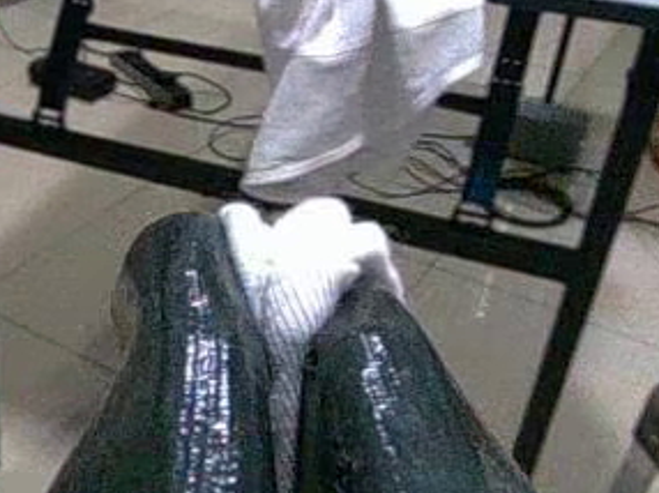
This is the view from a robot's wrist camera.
[INFO] depth reading for pixel (365,72): 656 mm.
[INFO] viewer distance to pixel (289,321): 79 mm.
[INFO] camera range to pixel (330,21): 647 mm.
[INFO] which farther pixel (321,72) or pixel (487,466): Pixel (321,72).
[INFO] pixel (312,160) depth (from camera): 681 mm.
[INFO] pixel (501,478) observed depth: 69 mm.
